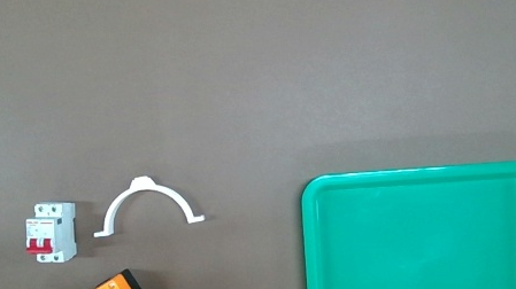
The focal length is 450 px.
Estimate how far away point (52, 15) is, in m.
0.594
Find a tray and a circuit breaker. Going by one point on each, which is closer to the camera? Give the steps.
Tray: at (428, 260), depth ≈ 62.0 cm
Circuit breaker: at (49, 232), depth ≈ 55.5 cm
Depths: 55.5 < 62.0
Answer: circuit breaker
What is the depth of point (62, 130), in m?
0.608
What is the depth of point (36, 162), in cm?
61.2
